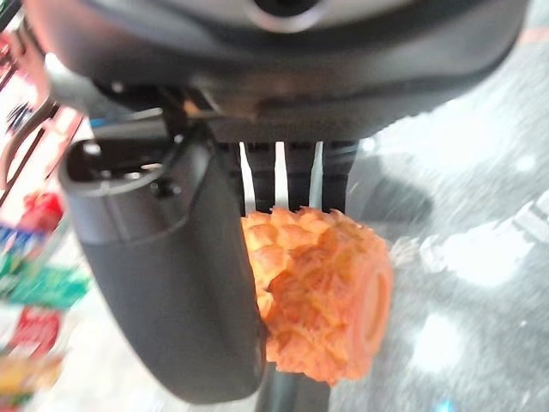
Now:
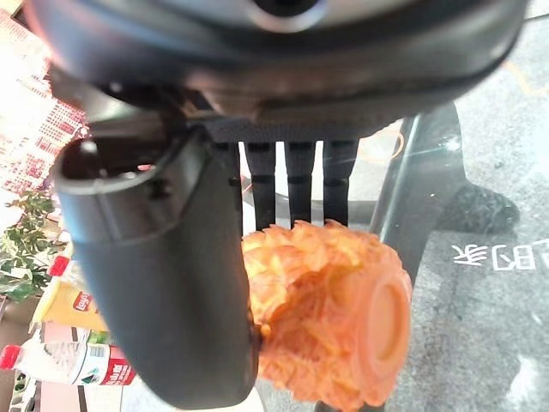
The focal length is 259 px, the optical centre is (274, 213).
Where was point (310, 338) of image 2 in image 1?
moved
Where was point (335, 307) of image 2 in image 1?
moved
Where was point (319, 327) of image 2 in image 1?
moved
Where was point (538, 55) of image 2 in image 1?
hidden
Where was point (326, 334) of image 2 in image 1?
moved
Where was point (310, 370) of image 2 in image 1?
moved
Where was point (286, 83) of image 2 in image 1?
on the gripper
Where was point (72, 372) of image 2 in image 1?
out of view
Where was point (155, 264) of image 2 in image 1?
on the gripper
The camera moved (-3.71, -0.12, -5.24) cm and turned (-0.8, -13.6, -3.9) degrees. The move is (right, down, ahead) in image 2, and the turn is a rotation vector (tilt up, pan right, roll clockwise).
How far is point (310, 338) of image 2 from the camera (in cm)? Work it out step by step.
Match in image 1: it moved, so can't triangulate
Estimated depth ≈ 9.4 cm
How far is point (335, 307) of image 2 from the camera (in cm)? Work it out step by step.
Match in image 1: it moved, so can't triangulate
Estimated depth ≈ 9.6 cm
